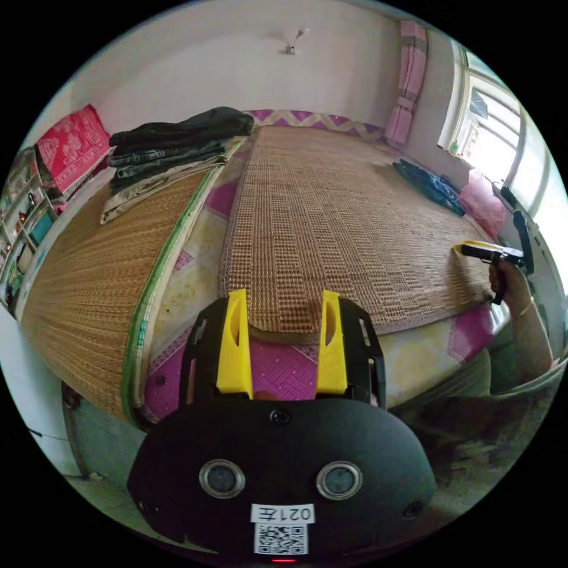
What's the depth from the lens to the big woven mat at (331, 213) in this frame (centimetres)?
Its depth is about 32.9 centimetres.

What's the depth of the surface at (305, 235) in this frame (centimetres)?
Its depth is about 28.3 centimetres.

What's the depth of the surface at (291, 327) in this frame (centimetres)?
Its depth is about 19.2 centimetres.

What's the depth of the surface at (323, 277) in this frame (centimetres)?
Its depth is about 23.5 centimetres.

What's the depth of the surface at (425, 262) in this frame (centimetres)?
Its depth is about 27.8 centimetres.

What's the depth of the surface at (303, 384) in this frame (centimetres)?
Its depth is about 17.1 centimetres.

